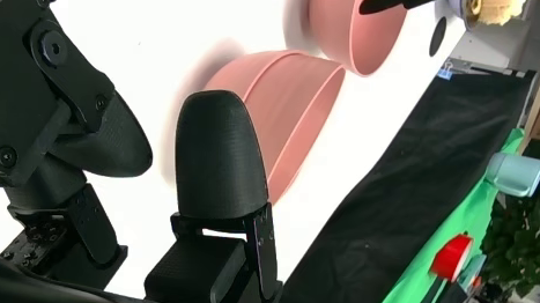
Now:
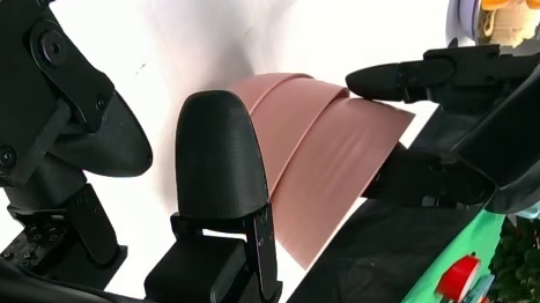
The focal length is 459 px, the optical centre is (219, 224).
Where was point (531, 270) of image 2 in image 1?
[521, 250]
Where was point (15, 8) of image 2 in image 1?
on the gripper
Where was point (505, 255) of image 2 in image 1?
[496, 236]
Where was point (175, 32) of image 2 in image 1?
[171, 11]
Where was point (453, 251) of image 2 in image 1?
[446, 230]
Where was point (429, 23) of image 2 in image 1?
hidden
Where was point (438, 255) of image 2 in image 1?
[432, 234]
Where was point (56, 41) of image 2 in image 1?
on the gripper
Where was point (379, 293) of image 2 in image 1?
[375, 274]
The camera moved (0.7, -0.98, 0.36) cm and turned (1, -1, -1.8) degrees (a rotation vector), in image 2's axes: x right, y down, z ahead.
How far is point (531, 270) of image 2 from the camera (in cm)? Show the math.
In image 1: (521, 250)
Lens distortion: small
Without the rotation = (521, 250) rotated by (-1, 1, 1.8) degrees = (532, 268)
Shift in y = 268 - 270 = -2 px, too small to triangulate
Depth by eye: about 288.5 cm
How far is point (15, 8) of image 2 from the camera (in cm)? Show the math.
In image 1: it moves with the camera, so can't triangulate
Depth by eye: about 7.9 cm
